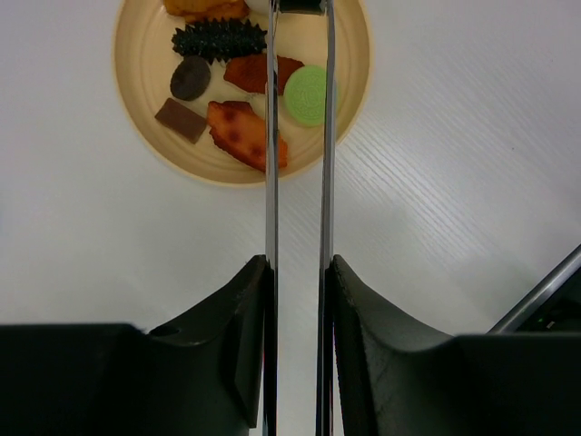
1. what is distance between the spot at pixel [221, 396] and the spot at pixel [235, 297]
a: 3.8 cm b: 7.5 cm c: 1.9 cm
a
2. which one is more distant the spot at pixel [221, 396] or the spot at pixel [294, 331]
a: the spot at pixel [294, 331] b: the spot at pixel [221, 396]
a
3. In this picture, how far from the camera is the spot at pixel [87, 75]?
a: 14.7 cm b: 29.5 cm c: 7.3 cm d: 3.6 cm
b
4. How far off is the spot at pixel [235, 297] from whoever took this picture?
a: 5.2 cm b: 2.7 cm c: 9.8 cm d: 18.4 cm
c
